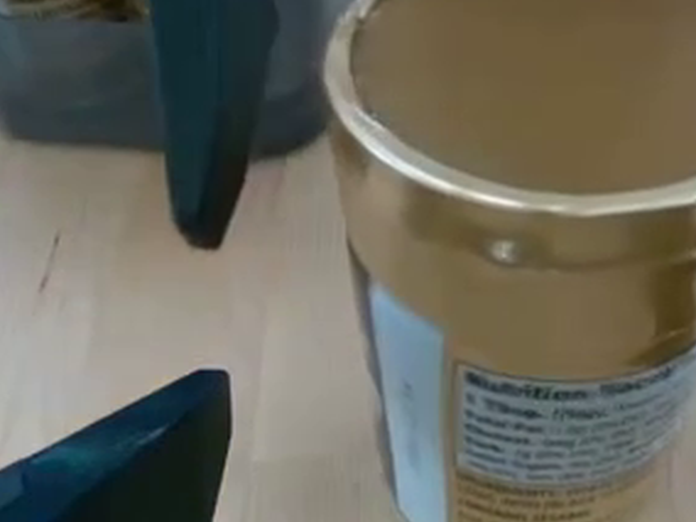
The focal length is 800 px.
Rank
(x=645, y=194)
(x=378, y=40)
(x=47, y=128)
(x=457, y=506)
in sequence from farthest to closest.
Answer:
(x=47, y=128), (x=457, y=506), (x=378, y=40), (x=645, y=194)

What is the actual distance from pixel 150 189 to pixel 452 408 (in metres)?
0.167

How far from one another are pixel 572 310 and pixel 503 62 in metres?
0.040

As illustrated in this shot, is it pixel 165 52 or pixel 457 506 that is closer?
pixel 165 52

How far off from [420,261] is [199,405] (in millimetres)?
33

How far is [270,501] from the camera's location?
17.6 centimetres

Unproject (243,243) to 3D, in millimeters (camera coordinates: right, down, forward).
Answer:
(-29, -5, 230)

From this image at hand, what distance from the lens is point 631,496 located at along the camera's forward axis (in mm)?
125

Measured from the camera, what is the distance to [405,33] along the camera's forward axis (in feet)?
0.344

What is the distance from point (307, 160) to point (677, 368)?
16.8 centimetres

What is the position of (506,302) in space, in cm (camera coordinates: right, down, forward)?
(1.7, 0.5, 8.6)

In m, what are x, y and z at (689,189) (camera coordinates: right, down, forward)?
(0.034, -0.007, 0.077)

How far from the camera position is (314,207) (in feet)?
0.777

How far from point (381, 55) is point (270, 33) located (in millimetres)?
33

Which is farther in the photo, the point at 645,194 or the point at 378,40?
the point at 378,40

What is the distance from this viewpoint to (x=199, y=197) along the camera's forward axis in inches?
3.93

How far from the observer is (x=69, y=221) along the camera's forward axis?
24.3 cm

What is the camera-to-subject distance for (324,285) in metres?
0.217

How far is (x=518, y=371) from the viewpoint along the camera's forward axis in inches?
3.71

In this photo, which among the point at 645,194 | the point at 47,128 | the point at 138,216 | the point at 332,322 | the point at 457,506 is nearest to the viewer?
the point at 645,194

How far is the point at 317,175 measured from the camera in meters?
0.246

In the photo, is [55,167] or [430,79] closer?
[430,79]

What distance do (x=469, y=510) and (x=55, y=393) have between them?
0.394ft
